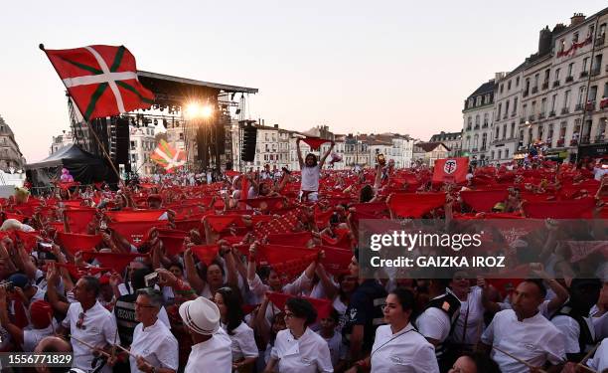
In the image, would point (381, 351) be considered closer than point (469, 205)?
Yes

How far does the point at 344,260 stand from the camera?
3916 millimetres

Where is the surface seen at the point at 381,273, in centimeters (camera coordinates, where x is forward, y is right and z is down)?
(373, 86, 95)

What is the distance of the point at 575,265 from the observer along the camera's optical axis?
360 cm

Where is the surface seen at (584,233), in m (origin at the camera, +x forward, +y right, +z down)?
(4.51, 3.74, 0.62)

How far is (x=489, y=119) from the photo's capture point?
57.4m

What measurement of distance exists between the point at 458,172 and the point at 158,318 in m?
8.17

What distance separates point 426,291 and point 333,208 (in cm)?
348

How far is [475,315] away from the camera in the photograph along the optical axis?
3250 millimetres

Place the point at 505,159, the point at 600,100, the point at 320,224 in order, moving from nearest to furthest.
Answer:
1. the point at 320,224
2. the point at 600,100
3. the point at 505,159

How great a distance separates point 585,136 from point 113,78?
42913 millimetres

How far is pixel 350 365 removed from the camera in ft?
10.6

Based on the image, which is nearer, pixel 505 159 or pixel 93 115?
pixel 93 115

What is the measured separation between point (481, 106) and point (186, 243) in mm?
65190

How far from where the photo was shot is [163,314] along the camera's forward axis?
3.25 meters

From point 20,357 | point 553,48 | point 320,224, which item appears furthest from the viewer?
point 553,48

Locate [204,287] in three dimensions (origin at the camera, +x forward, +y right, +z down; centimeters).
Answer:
(403, -119, 121)

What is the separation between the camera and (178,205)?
7.92 m

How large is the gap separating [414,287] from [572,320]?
1.33 m

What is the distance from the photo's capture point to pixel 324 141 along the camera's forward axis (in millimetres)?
9438

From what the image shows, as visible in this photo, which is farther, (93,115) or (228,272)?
(93,115)

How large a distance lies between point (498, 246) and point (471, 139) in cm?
6393

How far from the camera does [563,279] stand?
3471 mm
